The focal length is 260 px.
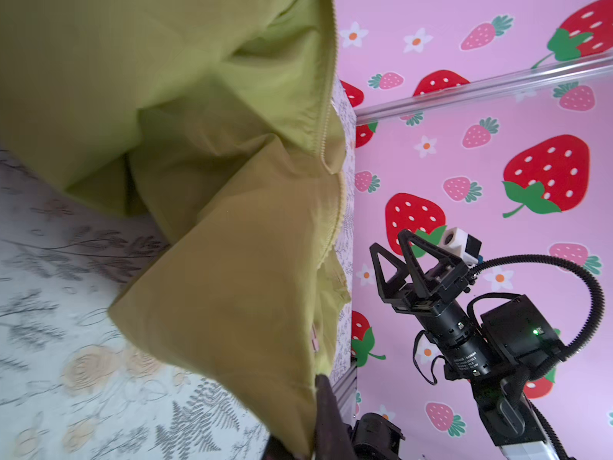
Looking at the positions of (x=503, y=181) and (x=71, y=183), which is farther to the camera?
(x=503, y=181)

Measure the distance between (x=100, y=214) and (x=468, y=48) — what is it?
0.786 m

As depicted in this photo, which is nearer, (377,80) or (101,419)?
(101,419)

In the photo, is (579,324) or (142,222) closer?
(142,222)

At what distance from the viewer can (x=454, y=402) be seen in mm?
650

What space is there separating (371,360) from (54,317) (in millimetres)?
764

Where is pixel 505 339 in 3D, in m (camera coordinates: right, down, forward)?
(0.246, 0.127, 0.309)

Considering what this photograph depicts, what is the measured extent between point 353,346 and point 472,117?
71.6 centimetres

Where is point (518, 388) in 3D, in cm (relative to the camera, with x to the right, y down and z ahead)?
(25.8, 18.0, 30.0)

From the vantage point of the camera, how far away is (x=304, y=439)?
0.065 meters

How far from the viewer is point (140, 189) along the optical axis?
0.184 meters

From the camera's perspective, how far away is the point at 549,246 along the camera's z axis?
24.03 inches

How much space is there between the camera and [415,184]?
2.538 feet

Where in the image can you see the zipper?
[327,111]

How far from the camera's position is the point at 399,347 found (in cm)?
72.7

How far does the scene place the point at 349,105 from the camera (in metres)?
0.745

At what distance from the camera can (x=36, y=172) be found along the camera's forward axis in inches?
5.94

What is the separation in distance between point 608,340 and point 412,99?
72.3 cm
